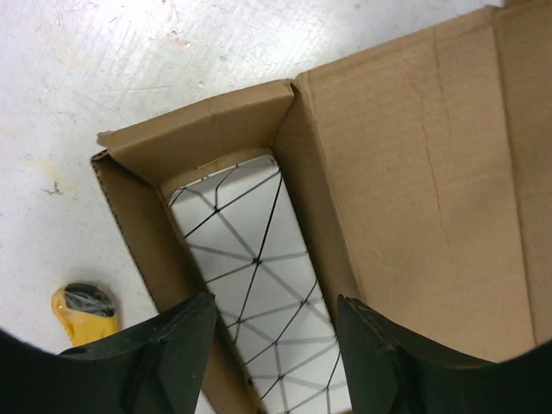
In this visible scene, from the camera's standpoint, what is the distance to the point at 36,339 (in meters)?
0.196

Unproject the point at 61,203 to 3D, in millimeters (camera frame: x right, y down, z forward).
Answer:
(-111, -1, 175)

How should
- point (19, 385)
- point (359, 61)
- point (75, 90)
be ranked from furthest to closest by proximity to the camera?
point (75, 90) > point (359, 61) > point (19, 385)

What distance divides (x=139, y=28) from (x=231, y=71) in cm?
4.6

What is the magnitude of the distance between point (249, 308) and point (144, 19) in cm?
14.4

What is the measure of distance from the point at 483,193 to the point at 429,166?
2.7 centimetres

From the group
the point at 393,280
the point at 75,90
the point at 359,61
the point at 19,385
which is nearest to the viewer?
the point at 19,385

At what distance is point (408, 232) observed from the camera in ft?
0.439

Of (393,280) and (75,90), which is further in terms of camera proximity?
(75,90)

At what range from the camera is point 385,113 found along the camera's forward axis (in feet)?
0.397

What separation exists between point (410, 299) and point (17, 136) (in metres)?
0.196

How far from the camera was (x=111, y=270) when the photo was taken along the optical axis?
0.191 metres

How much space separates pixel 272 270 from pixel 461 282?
8.2 centimetres

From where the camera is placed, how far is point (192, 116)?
0.116 m

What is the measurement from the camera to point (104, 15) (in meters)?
0.152

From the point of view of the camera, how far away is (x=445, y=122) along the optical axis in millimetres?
124

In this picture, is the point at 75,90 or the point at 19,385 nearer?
the point at 19,385

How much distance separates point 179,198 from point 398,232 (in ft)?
0.298

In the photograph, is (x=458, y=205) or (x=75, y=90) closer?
(x=458, y=205)

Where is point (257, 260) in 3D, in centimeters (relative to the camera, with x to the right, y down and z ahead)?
(-0.8, 2.5, 15.6)

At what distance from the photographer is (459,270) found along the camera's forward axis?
14.1 centimetres

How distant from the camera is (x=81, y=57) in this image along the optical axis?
15.6 centimetres

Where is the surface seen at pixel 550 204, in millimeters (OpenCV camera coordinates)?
(112, 0, 136)
